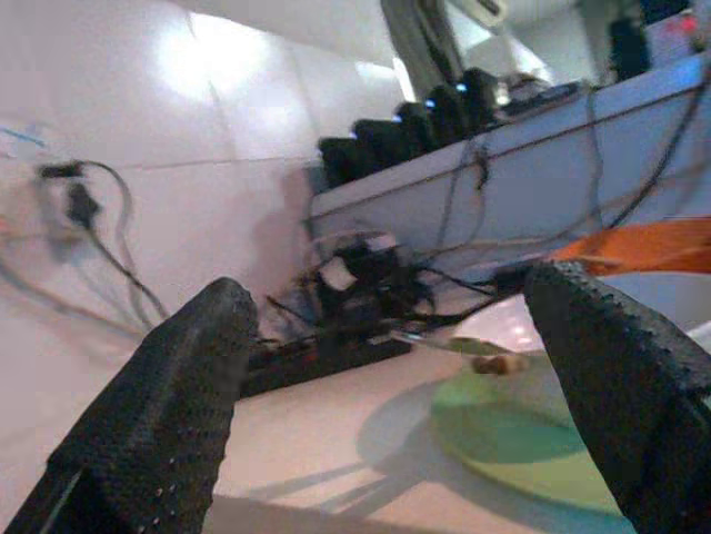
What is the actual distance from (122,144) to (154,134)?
0.058 meters

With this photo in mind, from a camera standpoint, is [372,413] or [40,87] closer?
[372,413]

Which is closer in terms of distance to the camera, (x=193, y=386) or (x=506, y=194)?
(x=193, y=386)

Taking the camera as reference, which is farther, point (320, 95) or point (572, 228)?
point (320, 95)

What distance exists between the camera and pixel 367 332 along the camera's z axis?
1.701ft

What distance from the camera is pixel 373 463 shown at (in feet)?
1.021

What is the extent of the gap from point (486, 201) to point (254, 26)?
22.95 inches

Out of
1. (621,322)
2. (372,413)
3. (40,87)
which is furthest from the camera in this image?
(40,87)

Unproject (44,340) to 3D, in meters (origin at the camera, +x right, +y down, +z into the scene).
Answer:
(-0.336, 0.082, 0.479)

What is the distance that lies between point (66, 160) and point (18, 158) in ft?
0.159

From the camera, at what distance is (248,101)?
0.817 meters

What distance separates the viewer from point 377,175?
758mm

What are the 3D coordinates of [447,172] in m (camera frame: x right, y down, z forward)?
(0.138, -0.142, 0.693)

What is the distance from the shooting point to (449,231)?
71.9 cm

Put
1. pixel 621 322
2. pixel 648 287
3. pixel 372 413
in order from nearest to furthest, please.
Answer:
1. pixel 621 322
2. pixel 648 287
3. pixel 372 413

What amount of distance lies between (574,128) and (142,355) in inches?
24.69

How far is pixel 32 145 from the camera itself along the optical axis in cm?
51.1

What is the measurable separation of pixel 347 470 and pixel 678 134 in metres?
0.529

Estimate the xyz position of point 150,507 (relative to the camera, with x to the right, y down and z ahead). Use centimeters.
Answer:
(-2.8, 3.3, 6.1)

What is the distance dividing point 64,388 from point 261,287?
317 millimetres

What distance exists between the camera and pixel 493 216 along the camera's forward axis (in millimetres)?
671

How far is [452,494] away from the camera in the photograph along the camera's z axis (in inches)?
9.96

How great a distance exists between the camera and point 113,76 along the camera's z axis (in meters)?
0.620
